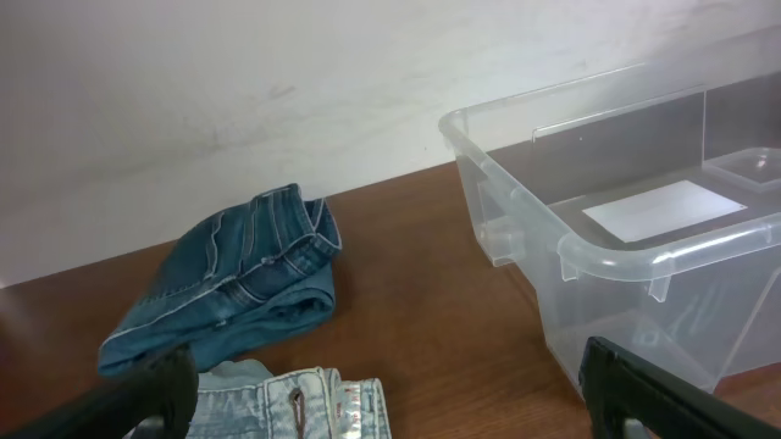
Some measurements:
Going 200 mm along the direction the fingers point: short of the container near (619, 162) still? (Y/N)
Y
On which side, left or right, of the fingers is the container near (619, 162)?
right
